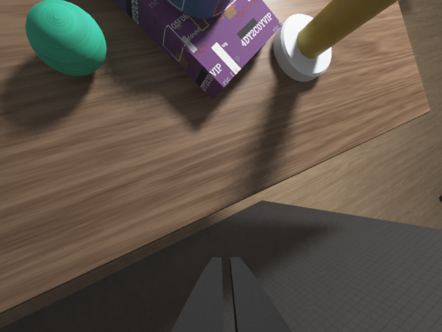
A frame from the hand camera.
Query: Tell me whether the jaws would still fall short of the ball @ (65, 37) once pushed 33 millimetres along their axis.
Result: Yes.
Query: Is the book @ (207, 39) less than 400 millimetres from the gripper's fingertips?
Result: Yes.
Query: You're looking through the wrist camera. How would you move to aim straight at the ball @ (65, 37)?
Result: 121 millimetres left; 140 millimetres up.
